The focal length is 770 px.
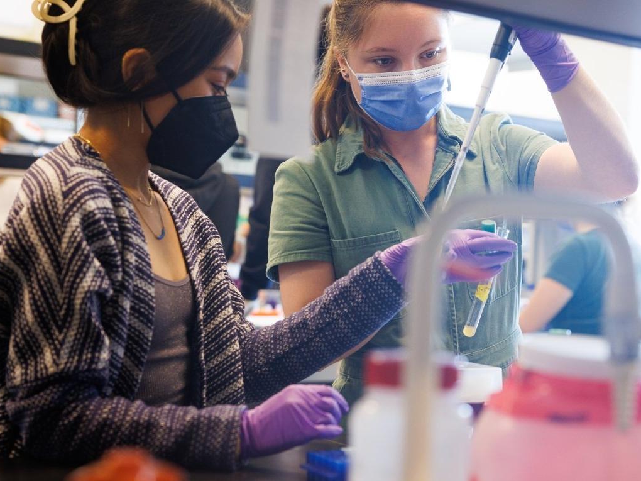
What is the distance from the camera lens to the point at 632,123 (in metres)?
5.46

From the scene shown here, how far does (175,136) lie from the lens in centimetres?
134

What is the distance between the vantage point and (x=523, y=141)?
1577 mm

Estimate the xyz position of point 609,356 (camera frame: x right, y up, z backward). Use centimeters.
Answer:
(21, -8, -56)

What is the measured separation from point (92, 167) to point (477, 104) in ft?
2.18

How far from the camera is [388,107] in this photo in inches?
58.2

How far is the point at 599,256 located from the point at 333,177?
90.1 inches

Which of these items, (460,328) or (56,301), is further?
(460,328)

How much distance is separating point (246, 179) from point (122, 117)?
321 centimetres

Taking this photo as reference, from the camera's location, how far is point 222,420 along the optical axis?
1.03m

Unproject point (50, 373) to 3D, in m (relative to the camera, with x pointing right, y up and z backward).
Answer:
(-0.35, -0.17, -1.02)

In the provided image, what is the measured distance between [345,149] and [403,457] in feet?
3.63

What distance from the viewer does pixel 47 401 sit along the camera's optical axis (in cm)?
103

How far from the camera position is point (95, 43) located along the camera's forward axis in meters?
1.27

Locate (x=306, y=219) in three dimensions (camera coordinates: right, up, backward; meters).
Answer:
(-0.03, 0.04, -1.49)

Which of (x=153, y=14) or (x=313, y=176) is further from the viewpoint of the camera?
(x=313, y=176)

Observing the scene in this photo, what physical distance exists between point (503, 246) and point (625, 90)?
4.72 m

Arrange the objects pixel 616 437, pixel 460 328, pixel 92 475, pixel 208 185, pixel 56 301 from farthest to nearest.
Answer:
pixel 208 185
pixel 460 328
pixel 56 301
pixel 616 437
pixel 92 475

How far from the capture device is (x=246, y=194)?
15.9ft

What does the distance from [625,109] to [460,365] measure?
4.86m

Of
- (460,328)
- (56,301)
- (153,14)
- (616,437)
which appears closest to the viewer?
(616,437)

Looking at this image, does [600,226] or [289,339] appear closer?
[600,226]

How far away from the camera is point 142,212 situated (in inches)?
53.5
